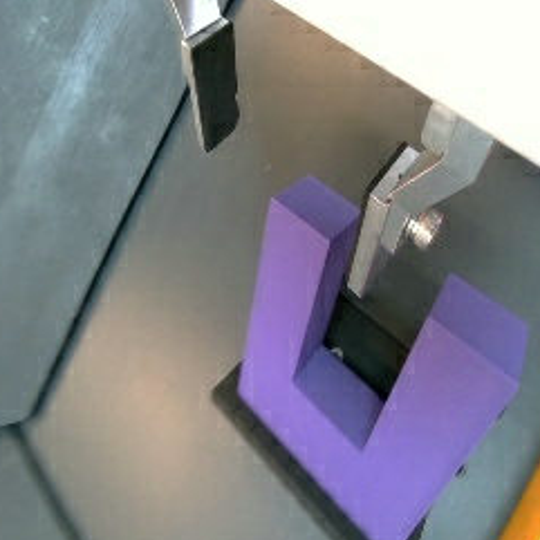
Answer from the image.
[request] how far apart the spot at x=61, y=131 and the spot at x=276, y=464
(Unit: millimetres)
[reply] approx. 243mm
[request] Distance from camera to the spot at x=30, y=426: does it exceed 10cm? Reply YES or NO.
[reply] YES
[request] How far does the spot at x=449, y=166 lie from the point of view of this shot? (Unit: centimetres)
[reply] approx. 8.9cm
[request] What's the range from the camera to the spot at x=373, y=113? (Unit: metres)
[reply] approx. 0.235m
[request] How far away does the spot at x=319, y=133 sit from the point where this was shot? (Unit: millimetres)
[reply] approx. 247mm
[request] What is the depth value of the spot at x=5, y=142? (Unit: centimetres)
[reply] approx. 25.7cm
